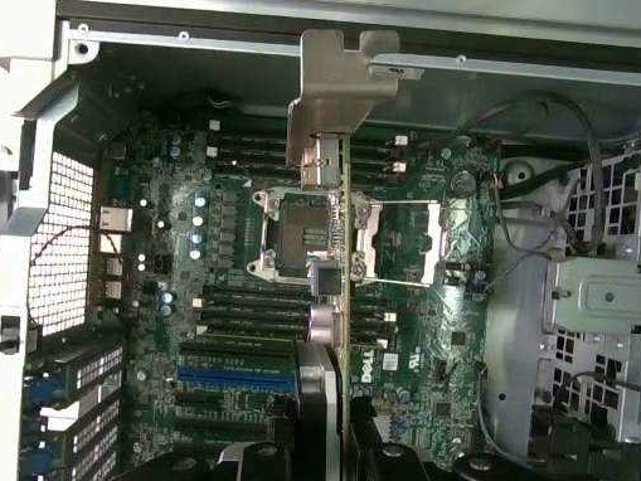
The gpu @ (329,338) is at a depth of 155 mm.
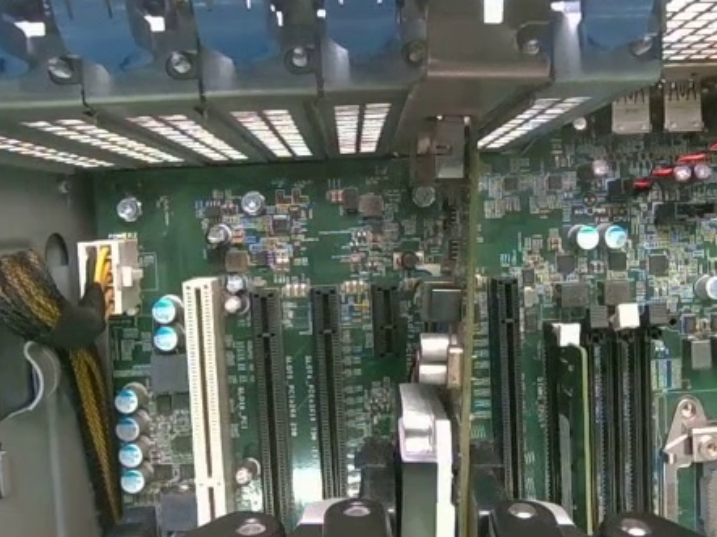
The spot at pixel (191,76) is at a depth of 111 mm.
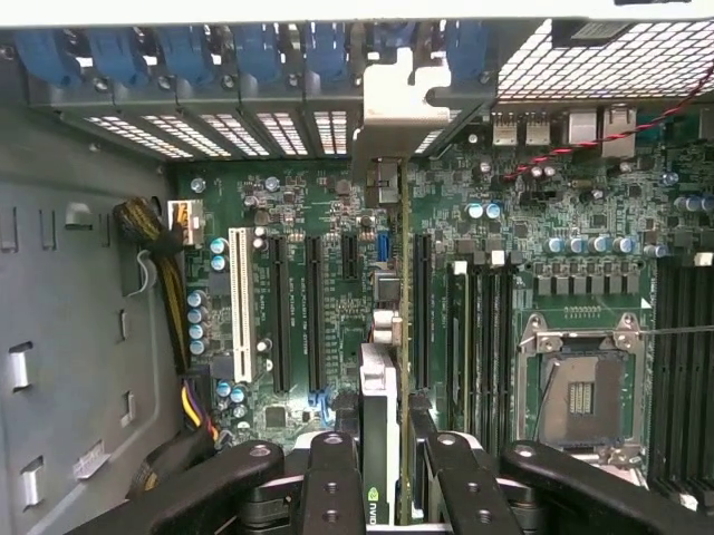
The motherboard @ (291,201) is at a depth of 249 mm.
